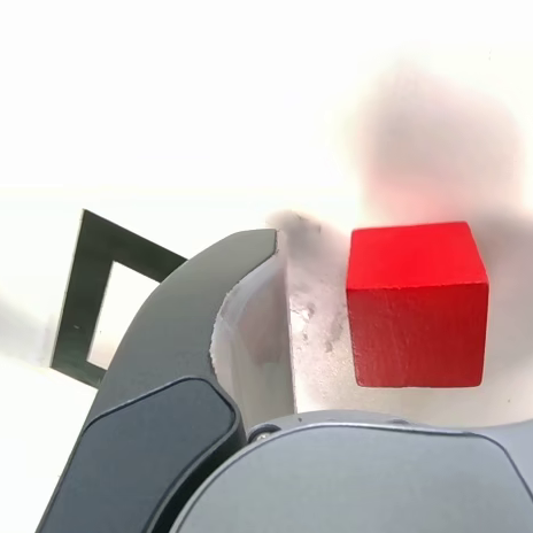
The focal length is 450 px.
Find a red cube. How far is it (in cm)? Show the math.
Location: (418, 304)
Endpoints: (347, 304), (487, 304)
Size in pixels = 487 - 347 = 140 px
Physical size: about 3.7 cm
Depth = focal length * physical size / size in pixels = 450 * 3.7 / 140 = 11.9 cm
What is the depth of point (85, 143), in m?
0.167
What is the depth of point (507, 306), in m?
0.171
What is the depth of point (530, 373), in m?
0.186
